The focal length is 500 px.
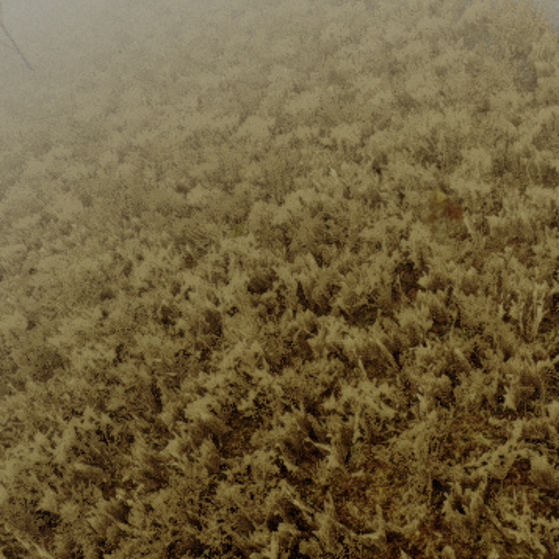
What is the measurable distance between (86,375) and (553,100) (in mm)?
6902

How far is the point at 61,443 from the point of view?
15.1 feet

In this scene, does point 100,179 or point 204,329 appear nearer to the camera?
point 204,329

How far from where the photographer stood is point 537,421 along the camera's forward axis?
11.4 feet

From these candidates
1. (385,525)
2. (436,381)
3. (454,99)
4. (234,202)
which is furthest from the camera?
(454,99)

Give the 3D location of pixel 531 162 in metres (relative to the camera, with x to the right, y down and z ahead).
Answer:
(3.00, -1.39, 5.75)

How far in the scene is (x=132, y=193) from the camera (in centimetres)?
822

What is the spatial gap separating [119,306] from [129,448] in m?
2.12

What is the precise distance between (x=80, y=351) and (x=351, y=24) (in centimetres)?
948

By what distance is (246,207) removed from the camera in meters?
6.76

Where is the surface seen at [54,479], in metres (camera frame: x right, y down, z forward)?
(-2.05, 1.85, 4.75)

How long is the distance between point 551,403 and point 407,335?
1.31m

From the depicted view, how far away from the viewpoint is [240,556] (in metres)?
3.67

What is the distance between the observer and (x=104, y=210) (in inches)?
318

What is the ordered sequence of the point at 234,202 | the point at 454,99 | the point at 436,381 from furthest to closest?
the point at 454,99, the point at 234,202, the point at 436,381

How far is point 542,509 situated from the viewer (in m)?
3.23

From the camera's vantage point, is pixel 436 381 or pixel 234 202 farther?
pixel 234 202

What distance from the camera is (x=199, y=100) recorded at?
11.7 m

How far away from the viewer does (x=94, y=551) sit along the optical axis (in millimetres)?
4256

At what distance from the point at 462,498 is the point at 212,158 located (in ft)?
20.7

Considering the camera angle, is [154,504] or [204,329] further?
[204,329]

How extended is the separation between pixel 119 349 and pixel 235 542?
3040mm

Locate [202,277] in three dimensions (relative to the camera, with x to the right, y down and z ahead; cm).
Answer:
(-91, -1, 622)
